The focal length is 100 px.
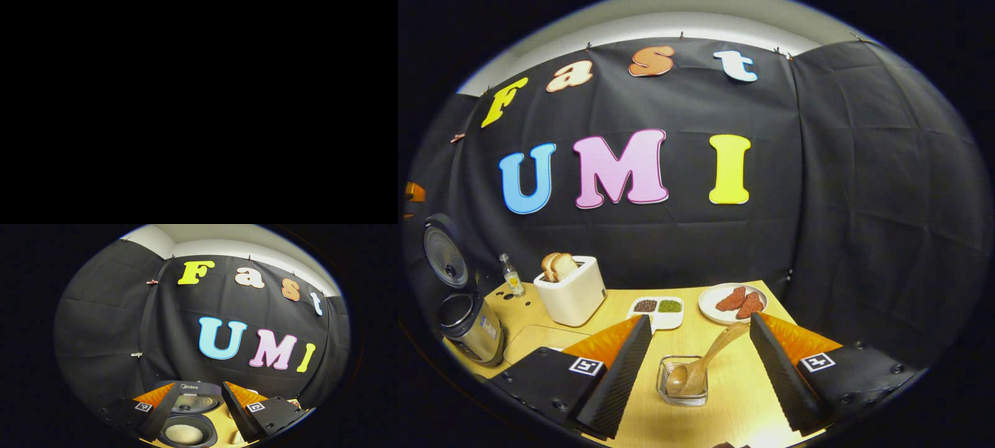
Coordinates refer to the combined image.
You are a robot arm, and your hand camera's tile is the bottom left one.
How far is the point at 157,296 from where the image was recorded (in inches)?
29.85

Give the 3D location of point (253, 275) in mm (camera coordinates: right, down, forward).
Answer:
(426, -557, 555)

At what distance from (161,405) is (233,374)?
0.658m

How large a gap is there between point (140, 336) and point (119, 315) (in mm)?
293

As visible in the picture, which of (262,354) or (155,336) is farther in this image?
(155,336)

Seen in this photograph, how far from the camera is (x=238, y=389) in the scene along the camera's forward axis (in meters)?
0.109

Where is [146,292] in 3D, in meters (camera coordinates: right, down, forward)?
(-0.474, -0.454, 0.699)

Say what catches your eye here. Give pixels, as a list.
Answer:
- rice cooker [186, 427]
- lid [191, 400]

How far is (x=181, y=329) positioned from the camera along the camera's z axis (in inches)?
28.70

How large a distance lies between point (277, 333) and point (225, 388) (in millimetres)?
667

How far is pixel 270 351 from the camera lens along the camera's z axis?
55.7 cm

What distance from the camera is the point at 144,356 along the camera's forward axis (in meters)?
0.778

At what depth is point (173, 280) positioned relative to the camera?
738 mm

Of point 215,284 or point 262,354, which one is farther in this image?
point 215,284

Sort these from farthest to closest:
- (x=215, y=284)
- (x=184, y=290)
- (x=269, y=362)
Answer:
(x=184, y=290), (x=215, y=284), (x=269, y=362)

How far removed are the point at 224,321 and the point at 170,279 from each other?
65.5cm

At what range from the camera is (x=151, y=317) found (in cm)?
77.1

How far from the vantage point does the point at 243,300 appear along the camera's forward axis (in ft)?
1.989
